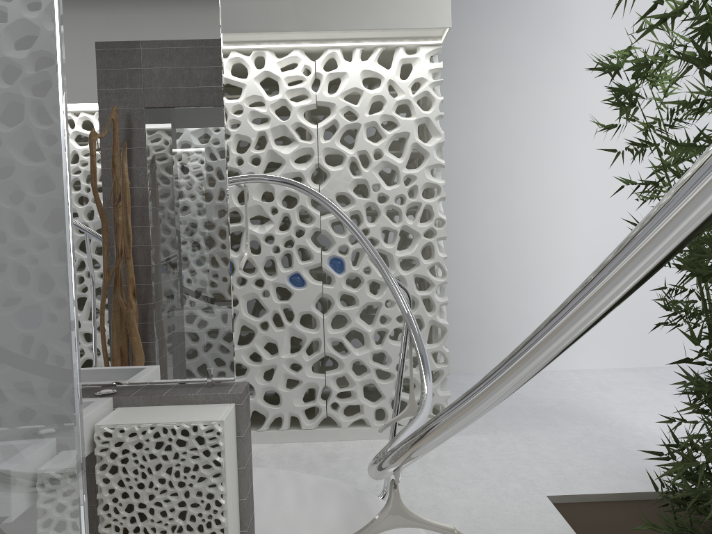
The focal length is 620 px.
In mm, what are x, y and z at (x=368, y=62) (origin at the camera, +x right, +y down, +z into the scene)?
(101, -1605, 4833)

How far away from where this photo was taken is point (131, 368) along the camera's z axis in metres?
2.64

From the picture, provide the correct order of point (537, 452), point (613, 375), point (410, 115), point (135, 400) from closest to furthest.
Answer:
point (135, 400), point (537, 452), point (410, 115), point (613, 375)

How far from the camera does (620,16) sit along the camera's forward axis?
23.3ft

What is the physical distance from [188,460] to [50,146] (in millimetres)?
1616

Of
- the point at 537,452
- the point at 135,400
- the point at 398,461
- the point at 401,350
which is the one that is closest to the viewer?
the point at 398,461

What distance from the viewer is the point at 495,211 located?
23.5 feet

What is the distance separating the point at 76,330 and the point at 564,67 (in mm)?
7161

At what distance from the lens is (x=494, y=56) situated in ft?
23.3

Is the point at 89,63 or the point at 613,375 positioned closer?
the point at 89,63

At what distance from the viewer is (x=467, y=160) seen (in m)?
7.13

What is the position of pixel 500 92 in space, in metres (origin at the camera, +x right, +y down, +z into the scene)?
(1.67, -2.02, 7.11)

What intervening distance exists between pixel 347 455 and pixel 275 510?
4.28 ft

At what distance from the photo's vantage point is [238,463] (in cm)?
254

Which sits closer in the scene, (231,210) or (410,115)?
(231,210)

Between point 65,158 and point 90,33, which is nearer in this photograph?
point 65,158

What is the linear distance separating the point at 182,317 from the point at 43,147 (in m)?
1.79

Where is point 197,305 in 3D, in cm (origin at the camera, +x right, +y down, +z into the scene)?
(-68, 17, 264)

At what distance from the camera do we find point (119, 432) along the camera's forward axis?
90.1 inches

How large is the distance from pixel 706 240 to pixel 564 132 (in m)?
4.93

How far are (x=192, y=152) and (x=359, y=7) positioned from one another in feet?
7.79

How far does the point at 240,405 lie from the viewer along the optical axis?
99.7 inches

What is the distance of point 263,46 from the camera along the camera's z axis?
4.76 m
